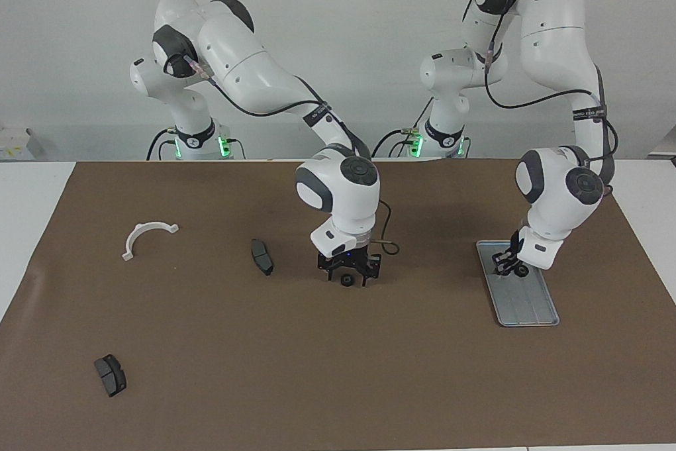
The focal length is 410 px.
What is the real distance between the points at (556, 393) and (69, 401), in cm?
100.1
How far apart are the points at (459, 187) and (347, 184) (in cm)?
57.3
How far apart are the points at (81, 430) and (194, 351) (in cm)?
24.8
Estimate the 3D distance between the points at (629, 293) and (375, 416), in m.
0.707
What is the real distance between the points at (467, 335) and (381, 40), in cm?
121.1
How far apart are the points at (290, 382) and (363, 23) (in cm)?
133.4
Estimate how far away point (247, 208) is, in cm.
113.2
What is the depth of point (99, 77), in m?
1.676
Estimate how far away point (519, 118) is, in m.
1.944
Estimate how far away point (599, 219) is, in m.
1.128
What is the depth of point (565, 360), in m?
0.892
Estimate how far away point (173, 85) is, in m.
1.109
